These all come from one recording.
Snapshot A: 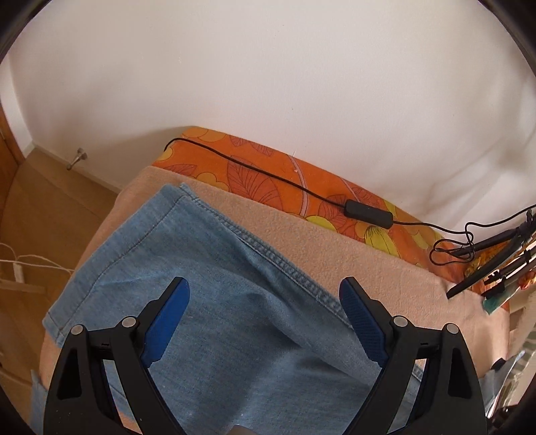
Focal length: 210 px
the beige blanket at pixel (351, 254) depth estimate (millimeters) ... 185
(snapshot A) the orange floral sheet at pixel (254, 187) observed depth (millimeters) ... 243
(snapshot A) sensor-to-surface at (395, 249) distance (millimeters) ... 243
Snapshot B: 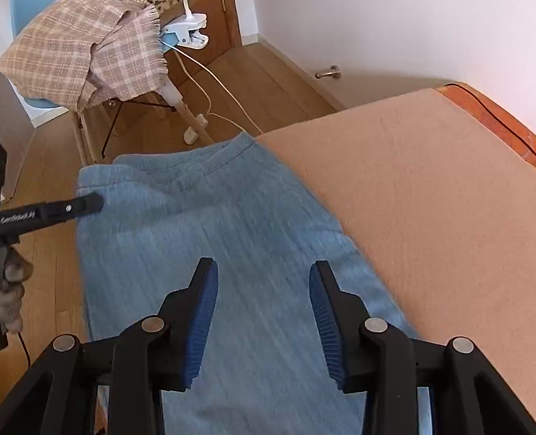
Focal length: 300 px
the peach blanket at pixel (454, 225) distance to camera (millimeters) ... 255
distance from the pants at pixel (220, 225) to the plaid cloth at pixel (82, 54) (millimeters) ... 408
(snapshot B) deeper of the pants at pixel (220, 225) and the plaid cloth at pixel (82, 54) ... plaid cloth
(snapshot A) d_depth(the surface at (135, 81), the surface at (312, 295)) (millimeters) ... 85
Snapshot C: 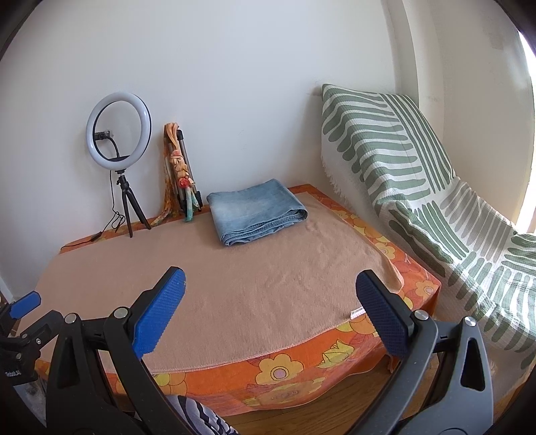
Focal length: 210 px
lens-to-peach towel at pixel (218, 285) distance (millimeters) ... 389
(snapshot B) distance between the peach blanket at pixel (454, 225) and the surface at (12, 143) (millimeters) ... 1573
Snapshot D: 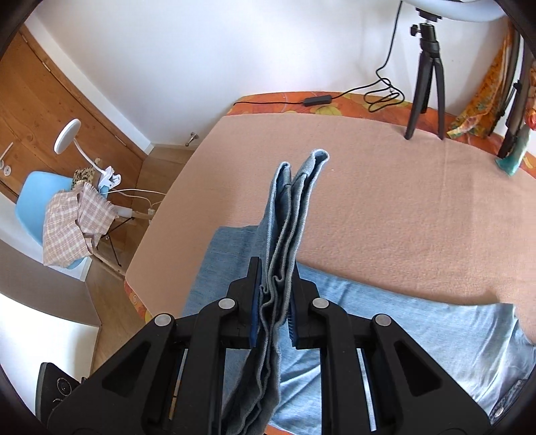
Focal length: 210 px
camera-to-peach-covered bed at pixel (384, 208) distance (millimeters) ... 254
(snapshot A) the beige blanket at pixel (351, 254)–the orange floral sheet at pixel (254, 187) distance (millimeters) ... 134
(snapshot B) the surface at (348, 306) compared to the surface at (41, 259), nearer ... surface at (348, 306)
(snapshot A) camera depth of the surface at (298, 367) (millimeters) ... 124
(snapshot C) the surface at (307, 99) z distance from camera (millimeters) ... 705
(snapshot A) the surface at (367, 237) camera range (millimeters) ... 242
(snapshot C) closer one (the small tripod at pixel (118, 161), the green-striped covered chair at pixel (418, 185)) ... small tripod
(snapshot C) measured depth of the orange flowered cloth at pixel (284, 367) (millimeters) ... 231
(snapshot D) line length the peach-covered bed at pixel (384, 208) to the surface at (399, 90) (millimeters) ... 285
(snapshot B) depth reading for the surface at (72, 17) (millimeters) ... 372
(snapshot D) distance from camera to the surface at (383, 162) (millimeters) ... 285
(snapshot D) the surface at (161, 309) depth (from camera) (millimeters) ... 314
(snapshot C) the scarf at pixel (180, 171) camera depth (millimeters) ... 579
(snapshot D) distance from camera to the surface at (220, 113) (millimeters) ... 702
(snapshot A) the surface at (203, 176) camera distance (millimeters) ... 236
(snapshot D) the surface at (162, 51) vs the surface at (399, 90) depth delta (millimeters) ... 155
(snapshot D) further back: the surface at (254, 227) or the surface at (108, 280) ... surface at (108, 280)
